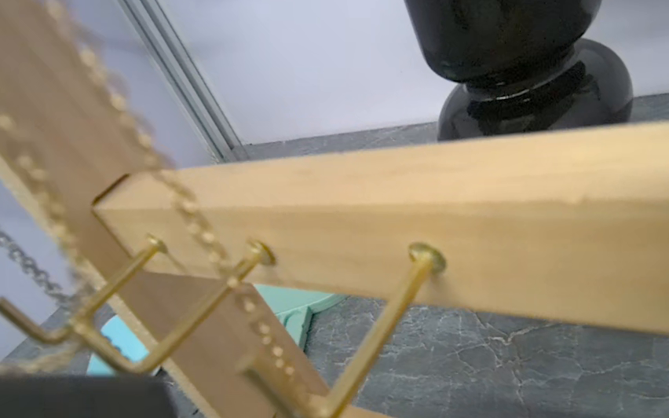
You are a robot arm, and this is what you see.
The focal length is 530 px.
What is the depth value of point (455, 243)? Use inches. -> The depth is 2.8 inches.
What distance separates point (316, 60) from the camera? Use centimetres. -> Around 64.2 centimetres.
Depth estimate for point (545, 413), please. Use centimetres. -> Somewhere near 23.6 centimetres.
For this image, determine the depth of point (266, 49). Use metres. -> I'd estimate 0.682 metres.
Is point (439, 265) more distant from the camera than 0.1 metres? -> no
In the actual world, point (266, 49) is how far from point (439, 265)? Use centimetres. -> I'd say 64.1 centimetres.
